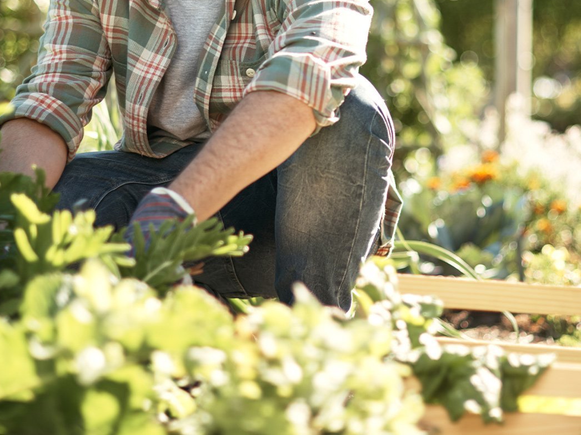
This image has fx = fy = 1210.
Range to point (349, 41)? 1.95 m
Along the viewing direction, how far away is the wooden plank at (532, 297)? 2.11 m
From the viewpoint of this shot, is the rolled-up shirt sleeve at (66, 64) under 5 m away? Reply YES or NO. YES
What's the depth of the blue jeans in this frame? 2.21 m
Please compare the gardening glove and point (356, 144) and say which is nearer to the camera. The gardening glove
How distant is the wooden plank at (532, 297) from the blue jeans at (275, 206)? 0.49 m
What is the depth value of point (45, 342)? 1.35 m
